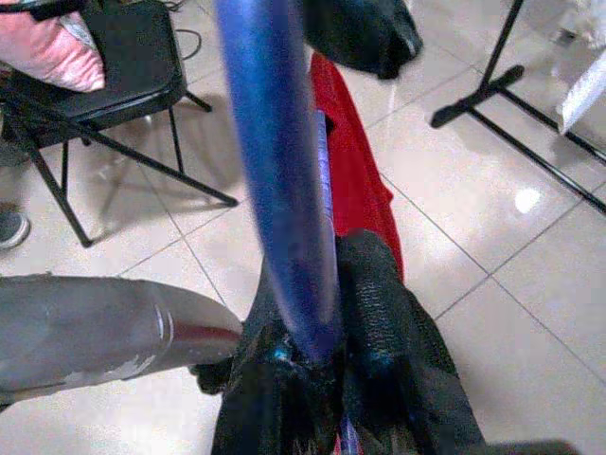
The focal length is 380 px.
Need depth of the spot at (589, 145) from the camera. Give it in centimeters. 106.5 centimeters.
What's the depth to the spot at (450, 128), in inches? 45.4 inches.
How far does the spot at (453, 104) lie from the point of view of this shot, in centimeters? 118.3 centimeters.
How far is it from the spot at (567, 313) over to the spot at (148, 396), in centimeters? 92.6 centimeters.
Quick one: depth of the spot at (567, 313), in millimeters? 840 millimeters.
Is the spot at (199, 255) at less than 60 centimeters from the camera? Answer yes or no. No.
